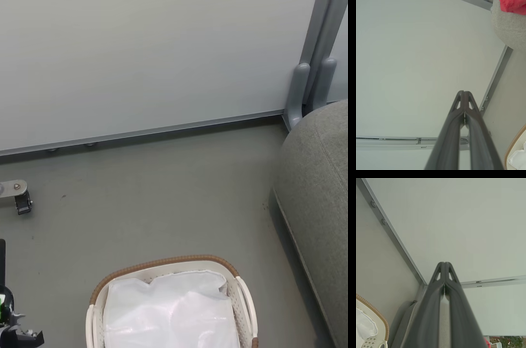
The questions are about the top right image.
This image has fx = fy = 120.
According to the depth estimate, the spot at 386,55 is 64.3 centimeters from the camera.
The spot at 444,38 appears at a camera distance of 60.4 centimeters.
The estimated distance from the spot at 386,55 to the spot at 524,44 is 62.1 centimeters.
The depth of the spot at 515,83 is 60.7 centimeters.
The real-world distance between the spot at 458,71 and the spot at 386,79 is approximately 41.4 centimeters.
